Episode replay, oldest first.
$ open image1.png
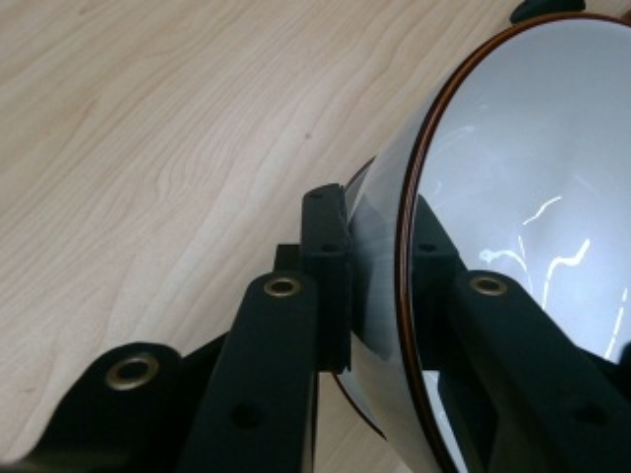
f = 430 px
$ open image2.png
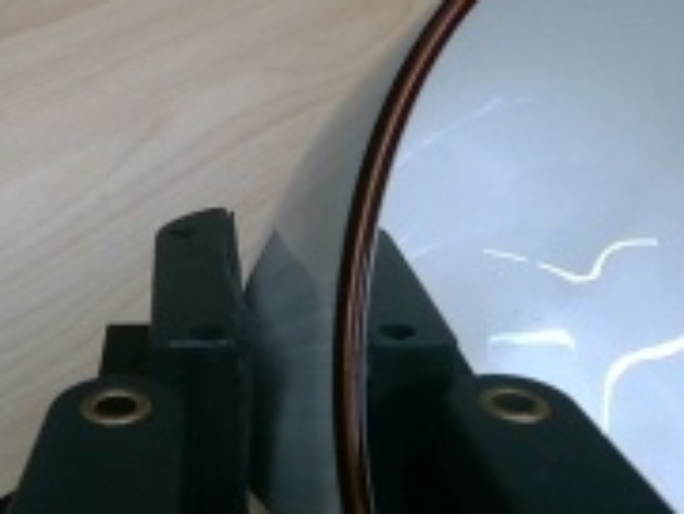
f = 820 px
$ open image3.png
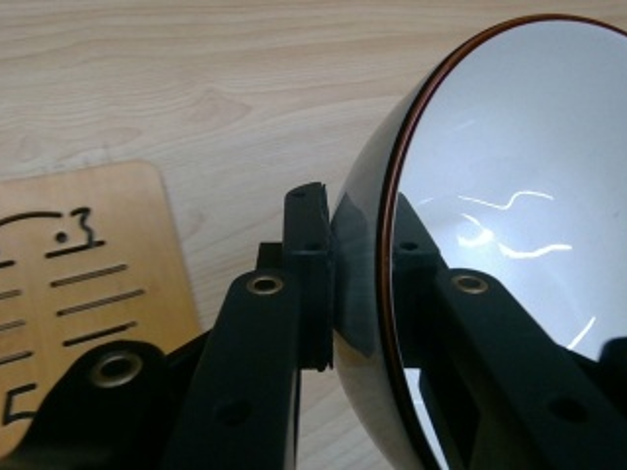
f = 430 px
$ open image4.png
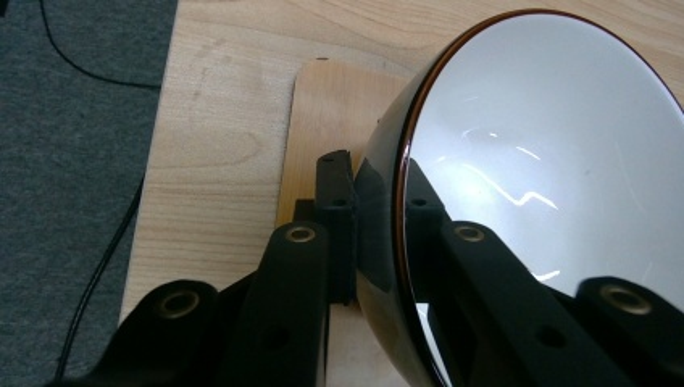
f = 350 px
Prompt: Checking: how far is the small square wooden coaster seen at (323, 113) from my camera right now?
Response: 153 millimeters.

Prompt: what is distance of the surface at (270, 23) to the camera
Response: 155 millimeters.

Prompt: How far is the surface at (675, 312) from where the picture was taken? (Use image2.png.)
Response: 178 millimeters.

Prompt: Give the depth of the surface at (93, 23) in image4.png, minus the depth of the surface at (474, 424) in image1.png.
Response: 675 millimeters.

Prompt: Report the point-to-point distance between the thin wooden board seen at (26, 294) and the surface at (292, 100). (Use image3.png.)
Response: 188 millimeters.

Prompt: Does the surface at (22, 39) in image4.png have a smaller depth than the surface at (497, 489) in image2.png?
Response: No.

